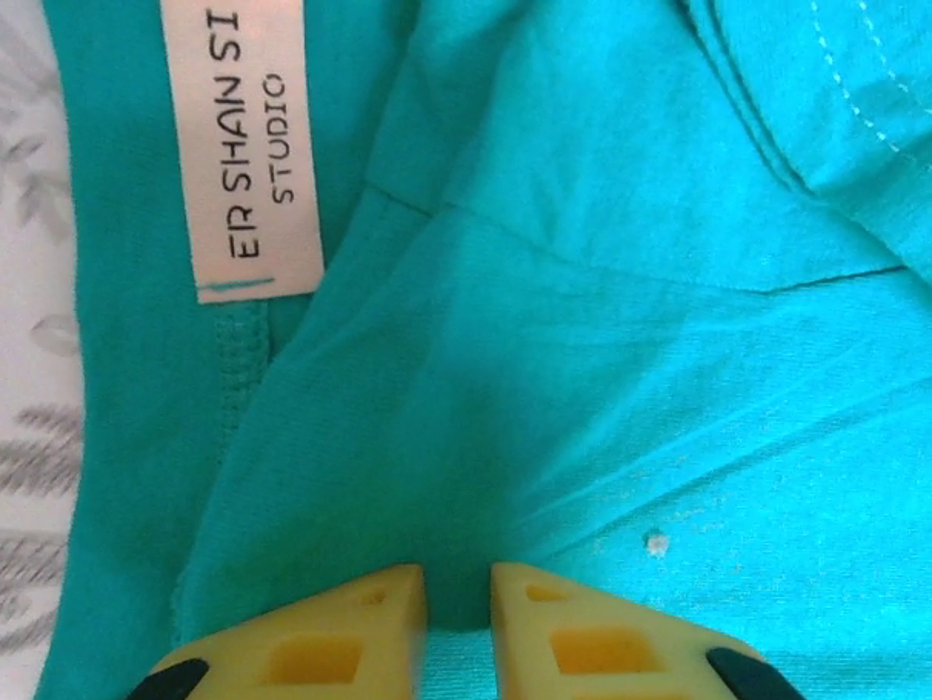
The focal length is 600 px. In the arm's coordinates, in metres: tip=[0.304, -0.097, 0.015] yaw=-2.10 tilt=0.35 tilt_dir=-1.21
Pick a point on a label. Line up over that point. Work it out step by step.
Label: at (240, 146)
Where the gripper would land: (456, 589)
Offset right in the image ≈ -0.028 m
Offset up in the image ≈ 0.066 m
Image right, in the arm's axes = (cos(yaw), sin(yaw)) = (cos(-2.10), sin(-2.10)) = (-0.505, -0.863)
Image up, in the arm's axes = (-sin(yaw), cos(yaw)) = (0.863, -0.505)
Move = offset right * image right + offset up * image up = -0.028 * (-0.505, -0.863) + 0.066 * (0.863, -0.505) = (0.071, -0.009) m
New position = tip + move = (0.304, -0.097) + (0.071, -0.009) = (0.375, -0.106) m
Distance to move = sqrt(0.071^2 + (-0.009)^2) = 0.072 m
Lined up before the move (within 0.02 m)? 0.072 >= 0.02, so no
